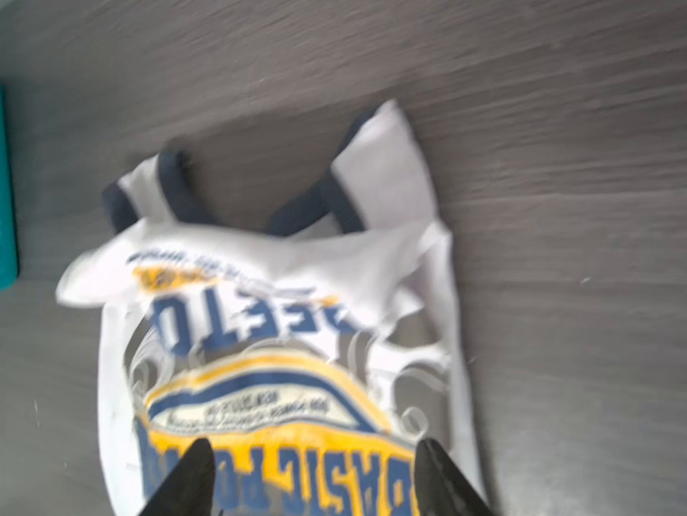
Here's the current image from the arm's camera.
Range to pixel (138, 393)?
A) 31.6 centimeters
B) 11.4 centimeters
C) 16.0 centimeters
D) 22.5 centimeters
D) 22.5 centimeters

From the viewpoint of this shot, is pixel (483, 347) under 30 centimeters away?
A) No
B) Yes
B) Yes

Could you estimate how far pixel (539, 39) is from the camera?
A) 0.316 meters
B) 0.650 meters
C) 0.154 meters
C) 0.154 meters

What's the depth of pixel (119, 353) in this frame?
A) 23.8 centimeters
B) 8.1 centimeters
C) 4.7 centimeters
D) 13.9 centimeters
A) 23.8 centimeters

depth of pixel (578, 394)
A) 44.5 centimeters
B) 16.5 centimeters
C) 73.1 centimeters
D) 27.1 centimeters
B) 16.5 centimeters

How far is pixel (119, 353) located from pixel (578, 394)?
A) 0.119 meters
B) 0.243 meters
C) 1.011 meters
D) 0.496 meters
B) 0.243 meters

